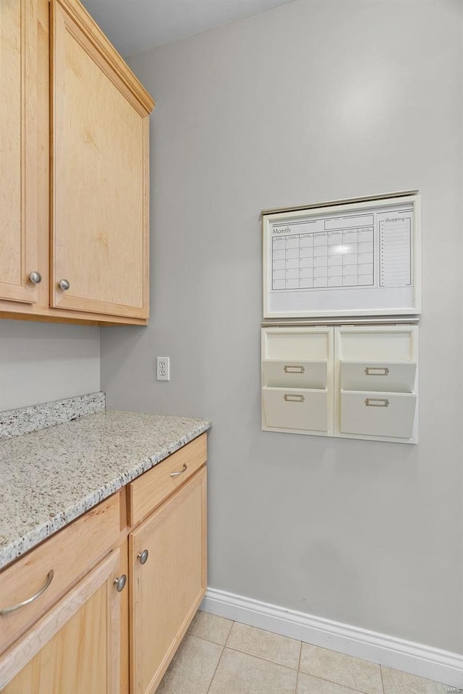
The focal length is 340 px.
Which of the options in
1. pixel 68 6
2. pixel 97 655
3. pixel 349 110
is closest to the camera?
pixel 97 655

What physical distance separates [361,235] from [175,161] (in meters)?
0.91

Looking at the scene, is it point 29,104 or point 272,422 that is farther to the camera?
point 272,422

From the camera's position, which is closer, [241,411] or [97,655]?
[97,655]

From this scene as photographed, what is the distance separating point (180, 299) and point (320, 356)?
0.68m

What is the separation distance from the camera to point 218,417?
1.52 m

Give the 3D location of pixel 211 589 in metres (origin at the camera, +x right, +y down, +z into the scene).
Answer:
(-0.09, 1.10, 1.54)

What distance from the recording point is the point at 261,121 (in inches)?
56.4

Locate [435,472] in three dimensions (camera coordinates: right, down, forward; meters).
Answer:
(0.74, 0.46, 1.23)

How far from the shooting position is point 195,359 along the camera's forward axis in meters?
1.55

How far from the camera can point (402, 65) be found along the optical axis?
1.24m

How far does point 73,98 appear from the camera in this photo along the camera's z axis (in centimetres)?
111

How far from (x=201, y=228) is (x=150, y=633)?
151 cm

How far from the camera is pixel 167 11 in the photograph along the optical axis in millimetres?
1410

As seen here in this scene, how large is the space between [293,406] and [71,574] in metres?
0.90

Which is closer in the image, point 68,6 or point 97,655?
point 97,655

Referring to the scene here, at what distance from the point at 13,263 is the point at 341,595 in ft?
5.43

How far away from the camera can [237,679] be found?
1227 millimetres

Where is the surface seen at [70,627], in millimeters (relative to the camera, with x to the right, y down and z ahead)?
(-358, 624, 754)

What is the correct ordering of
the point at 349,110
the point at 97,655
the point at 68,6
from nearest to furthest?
the point at 97,655 < the point at 68,6 < the point at 349,110

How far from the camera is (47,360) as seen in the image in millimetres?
1417

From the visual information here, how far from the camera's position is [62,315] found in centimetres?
113

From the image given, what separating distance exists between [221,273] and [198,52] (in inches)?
39.7
